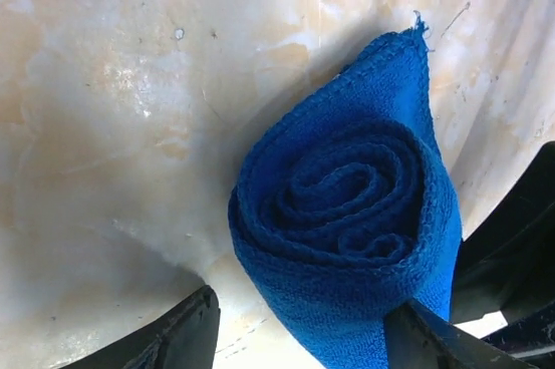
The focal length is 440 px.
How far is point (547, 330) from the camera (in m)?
0.16
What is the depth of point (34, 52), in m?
0.09
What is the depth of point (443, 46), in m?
0.17
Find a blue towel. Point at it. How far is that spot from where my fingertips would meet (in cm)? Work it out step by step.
Where the fingertips would meet: at (298, 297), depth ≈ 14.9 cm
Blue towel: at (345, 226), depth ≈ 13.1 cm
Forward = object depth - fingertip depth = 13.1 - 14.9 = -1.8 cm
Right of the fingertips ≈ 1.4 cm
Down from the fingertips ≈ -2.4 cm
Total distance = sqrt(forward^2 + right^2 + down^2) = sqrt((-1.8)^2 + 1.4^2 + (-2.4)^2) = 3.3 cm
